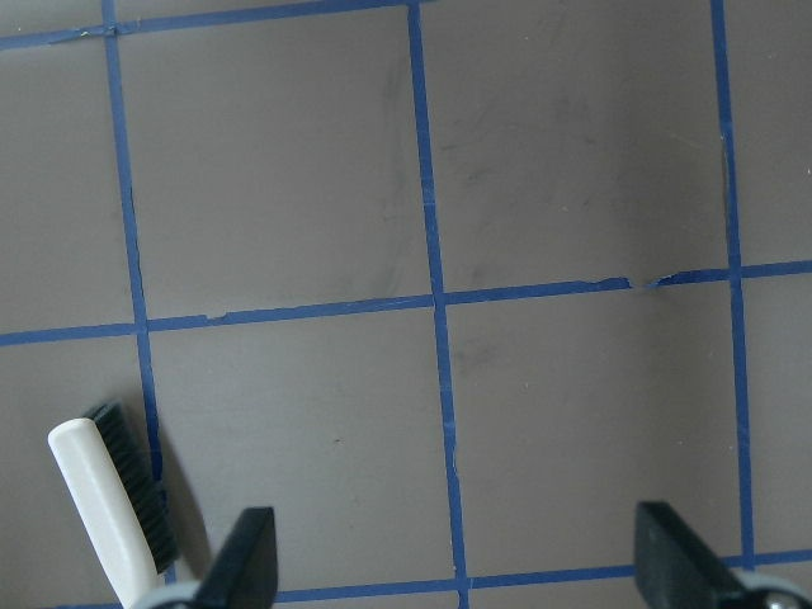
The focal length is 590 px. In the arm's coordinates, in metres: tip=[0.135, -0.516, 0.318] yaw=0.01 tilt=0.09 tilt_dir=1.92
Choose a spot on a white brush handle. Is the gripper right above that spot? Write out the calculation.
White brush handle: pixel (78, 444)
Going straight down, the gripper lands at: (437, 373)
Error right in the image ≈ -0.264 m
Error up in the image ≈ -0.043 m
Image right, in the arm's axes = (cos(yaw), sin(yaw)) = (cos(0.01), sin(0.01)) = (1.000, 0.010)
Image up, in the arm's axes = (-sin(yaw), cos(yaw)) = (-0.010, 1.000)
Move = error right · image right + error up · image up = -0.264 · (1.000, 0.010) + (-0.043) · (-0.010, 1.000) = (-0.264, -0.046) m
Goal = tip + move = (0.135, -0.516) + (-0.264, -0.046) = (-0.129, -0.562) m
Distance to move = √((-0.264)² + (-0.046)²) = 0.268 m
Lined up (within 0.02 m)? 0.268 ≥ 0.02, so no
